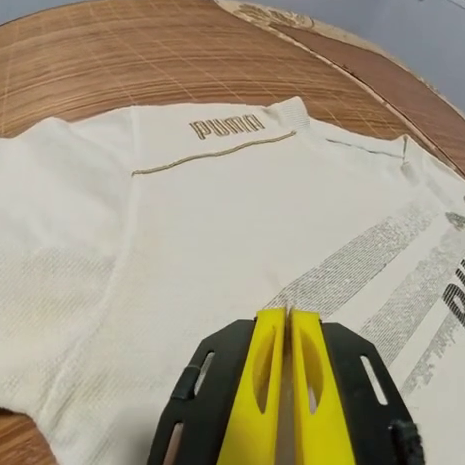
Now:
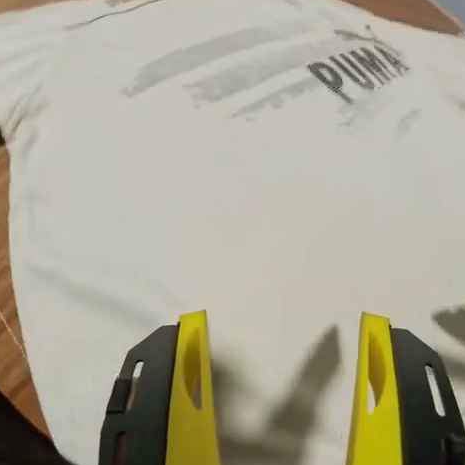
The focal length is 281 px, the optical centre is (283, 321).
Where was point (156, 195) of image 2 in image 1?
out of view
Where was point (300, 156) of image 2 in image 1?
[452, 453]
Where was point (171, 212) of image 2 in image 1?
out of view
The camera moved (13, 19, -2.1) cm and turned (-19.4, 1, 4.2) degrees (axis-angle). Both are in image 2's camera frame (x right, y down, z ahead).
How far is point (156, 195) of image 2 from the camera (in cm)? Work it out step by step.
Match in image 1: out of view, so can't triangulate
Estimated depth ≈ 19.9 cm
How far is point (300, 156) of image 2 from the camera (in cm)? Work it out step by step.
Match in image 1: (452, 453)
Lens distortion: too large to triangulate
Estimated depth ≈ 24.8 cm
